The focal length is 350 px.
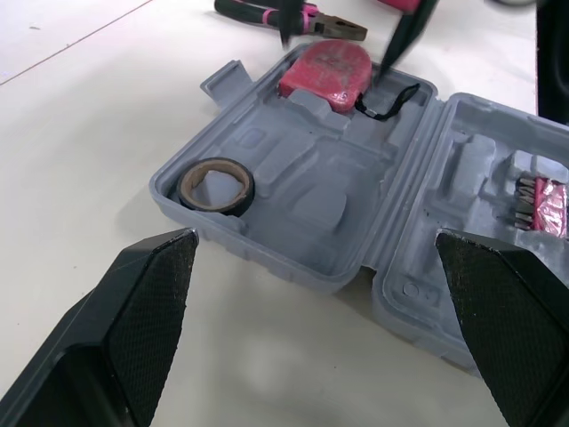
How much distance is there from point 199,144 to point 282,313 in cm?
11.3

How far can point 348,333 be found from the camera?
166mm

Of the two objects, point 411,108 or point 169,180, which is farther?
point 411,108

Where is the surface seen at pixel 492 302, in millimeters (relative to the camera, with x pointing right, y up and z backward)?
(44, -19, -75)

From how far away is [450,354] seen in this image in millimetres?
151

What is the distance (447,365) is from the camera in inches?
6.27

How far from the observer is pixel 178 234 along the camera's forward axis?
0.093 metres

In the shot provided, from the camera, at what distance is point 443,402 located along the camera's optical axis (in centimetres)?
14.9

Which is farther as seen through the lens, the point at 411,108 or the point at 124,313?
the point at 411,108

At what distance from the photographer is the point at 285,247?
0.611 feet

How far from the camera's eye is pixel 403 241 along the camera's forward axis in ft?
0.589

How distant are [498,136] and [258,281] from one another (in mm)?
204

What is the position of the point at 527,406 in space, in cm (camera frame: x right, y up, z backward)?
(4.5, -3.5, -6.5)

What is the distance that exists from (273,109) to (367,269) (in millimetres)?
134

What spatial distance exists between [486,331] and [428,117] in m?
0.198

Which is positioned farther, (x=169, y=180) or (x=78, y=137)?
(x=78, y=137)

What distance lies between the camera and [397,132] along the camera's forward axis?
0.238 meters

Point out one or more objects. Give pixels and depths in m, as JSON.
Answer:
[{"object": "red tape measure", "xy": [324, 70], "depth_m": 0.269}]
